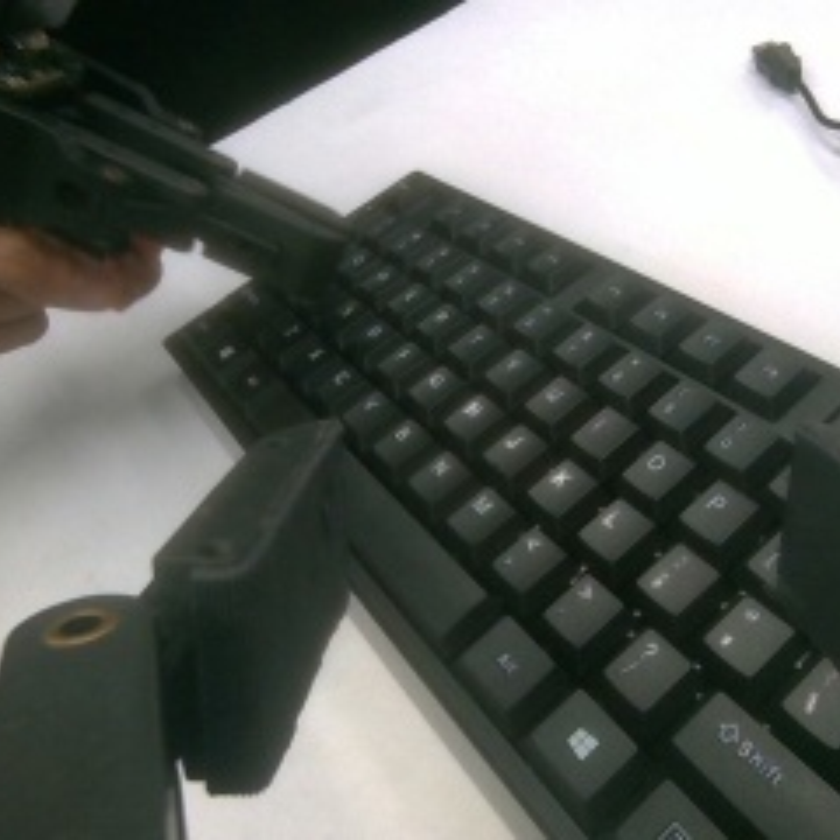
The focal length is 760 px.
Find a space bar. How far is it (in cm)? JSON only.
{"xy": [442, 603], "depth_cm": 17.8}
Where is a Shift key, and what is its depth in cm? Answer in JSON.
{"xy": [747, 771], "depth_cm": 13.6}
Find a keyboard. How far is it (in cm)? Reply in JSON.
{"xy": [572, 411], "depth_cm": 20.5}
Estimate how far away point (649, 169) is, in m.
0.32
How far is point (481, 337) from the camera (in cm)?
23.5
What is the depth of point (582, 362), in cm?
21.6
